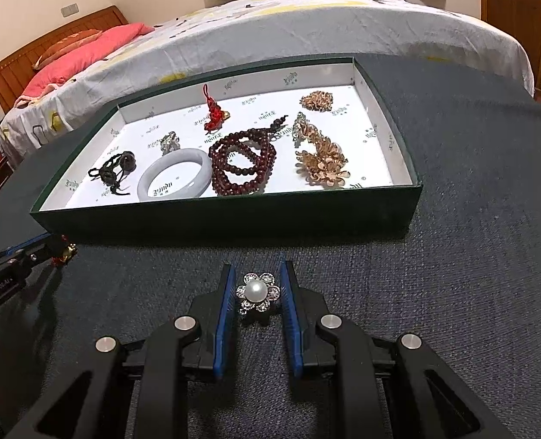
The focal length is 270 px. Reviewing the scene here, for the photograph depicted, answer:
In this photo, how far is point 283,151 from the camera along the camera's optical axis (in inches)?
8.23

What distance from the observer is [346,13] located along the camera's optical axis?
1.204ft

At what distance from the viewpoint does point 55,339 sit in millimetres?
131

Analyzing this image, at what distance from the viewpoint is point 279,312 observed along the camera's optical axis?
12.9cm

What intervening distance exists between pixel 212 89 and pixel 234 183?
17.8 cm

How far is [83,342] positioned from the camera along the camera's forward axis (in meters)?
0.13

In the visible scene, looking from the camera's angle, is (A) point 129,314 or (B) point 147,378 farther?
(A) point 129,314

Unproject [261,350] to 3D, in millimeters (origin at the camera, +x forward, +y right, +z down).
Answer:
(118, -4, 64)

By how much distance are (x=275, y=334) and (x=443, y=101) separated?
287mm

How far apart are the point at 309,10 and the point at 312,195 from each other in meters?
0.47

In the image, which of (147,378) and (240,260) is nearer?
(147,378)

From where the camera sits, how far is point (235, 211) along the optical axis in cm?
14.3

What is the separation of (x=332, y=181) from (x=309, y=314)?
0.11m

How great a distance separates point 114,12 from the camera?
1.40m

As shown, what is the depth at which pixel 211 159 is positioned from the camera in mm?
208

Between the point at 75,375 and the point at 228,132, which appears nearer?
the point at 75,375

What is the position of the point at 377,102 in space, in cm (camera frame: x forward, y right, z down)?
(18.8, 8.9, -9.4)

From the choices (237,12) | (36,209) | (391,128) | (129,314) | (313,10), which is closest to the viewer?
(129,314)

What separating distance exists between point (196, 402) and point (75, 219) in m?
0.17

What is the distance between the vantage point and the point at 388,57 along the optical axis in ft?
1.17

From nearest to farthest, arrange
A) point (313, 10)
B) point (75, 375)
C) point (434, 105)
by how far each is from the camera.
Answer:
1. point (75, 375)
2. point (434, 105)
3. point (313, 10)

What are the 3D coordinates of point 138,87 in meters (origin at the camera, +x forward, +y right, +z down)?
(0.544, -0.329, -0.332)

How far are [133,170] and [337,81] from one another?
0.24 m
